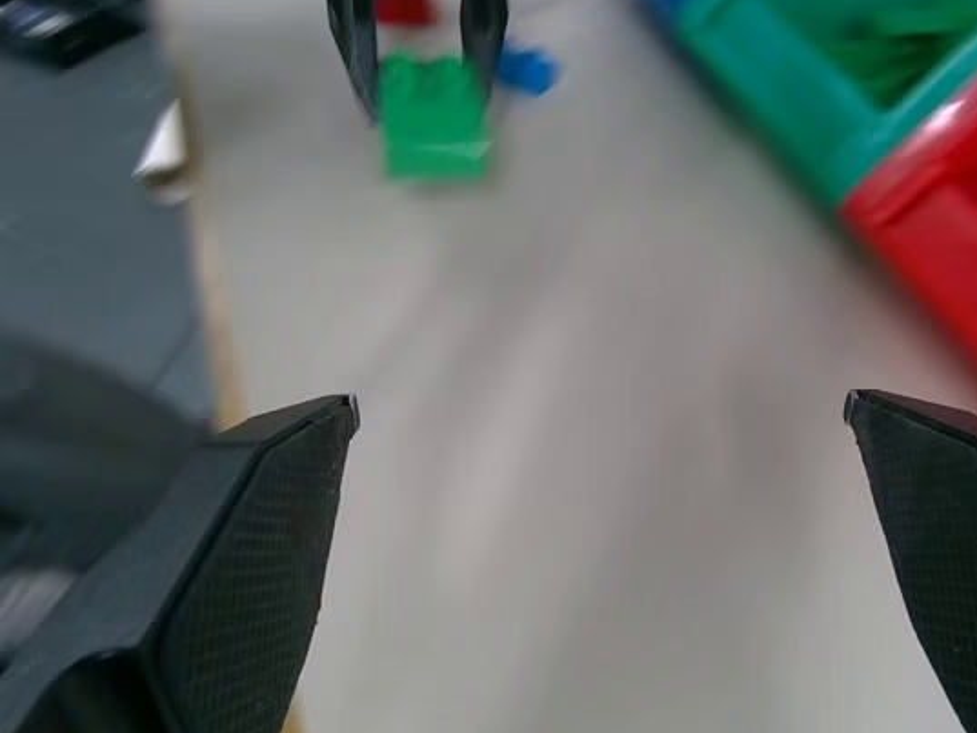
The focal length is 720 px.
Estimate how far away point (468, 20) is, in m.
0.269
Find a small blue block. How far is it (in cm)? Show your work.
Position in the image: (528, 70)
Opposite edges: (523, 92), (534, 48)
Span in the image = sqrt((534 - 523)**2 + (92 - 48)**2) = 45 px
True span ~ 1.9 cm
Distance from the camera = focal length * true span / span in the image = 720 * 1.9 / 45 = 30.4 cm
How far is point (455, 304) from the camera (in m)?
0.221
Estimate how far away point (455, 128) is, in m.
0.248
